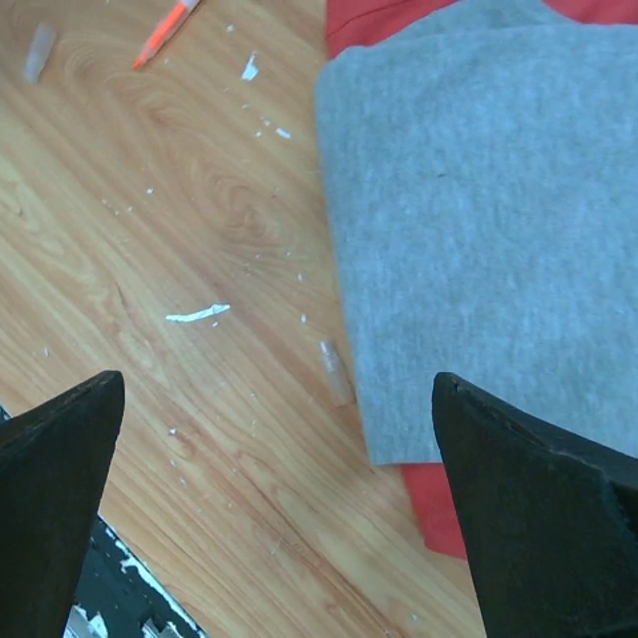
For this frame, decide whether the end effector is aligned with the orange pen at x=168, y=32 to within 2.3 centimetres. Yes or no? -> No
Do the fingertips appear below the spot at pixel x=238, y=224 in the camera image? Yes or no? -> Yes
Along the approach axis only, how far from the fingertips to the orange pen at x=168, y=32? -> 8.8 inches
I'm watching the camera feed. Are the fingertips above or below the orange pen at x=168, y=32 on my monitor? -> Below
